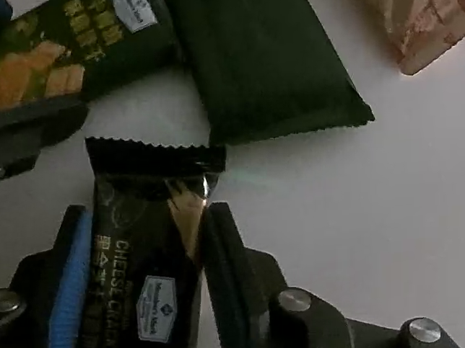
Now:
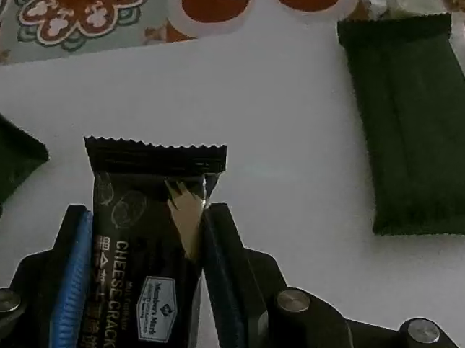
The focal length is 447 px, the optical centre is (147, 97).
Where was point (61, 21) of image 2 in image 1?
out of view
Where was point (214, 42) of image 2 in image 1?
out of view
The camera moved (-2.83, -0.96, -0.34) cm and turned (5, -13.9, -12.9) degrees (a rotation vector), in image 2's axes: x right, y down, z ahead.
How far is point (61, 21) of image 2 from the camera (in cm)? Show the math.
In image 1: out of view, so can't triangulate
Estimated depth ≈ 22.3 cm
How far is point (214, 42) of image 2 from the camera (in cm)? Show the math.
In image 1: out of view, so can't triangulate
Estimated depth ≈ 19.1 cm
